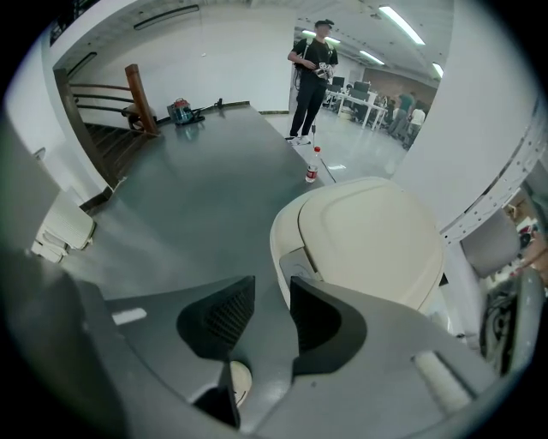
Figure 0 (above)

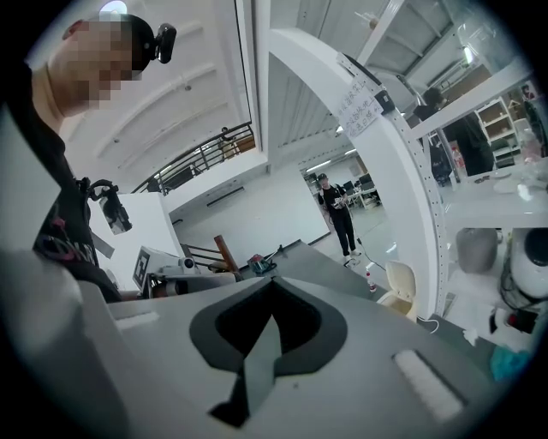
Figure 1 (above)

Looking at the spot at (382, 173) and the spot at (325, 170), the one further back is the spot at (325, 170).
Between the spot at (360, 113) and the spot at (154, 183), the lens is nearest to the spot at (360, 113).
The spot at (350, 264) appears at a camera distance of 1709 mm.
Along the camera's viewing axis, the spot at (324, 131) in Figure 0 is 2406 mm out.
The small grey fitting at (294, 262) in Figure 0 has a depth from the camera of 117 mm.
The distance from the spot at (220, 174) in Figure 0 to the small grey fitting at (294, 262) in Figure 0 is 880 mm.
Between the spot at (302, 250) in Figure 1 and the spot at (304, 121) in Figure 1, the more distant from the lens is the spot at (302, 250) in Figure 1.
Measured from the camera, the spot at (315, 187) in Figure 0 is 772 mm away.
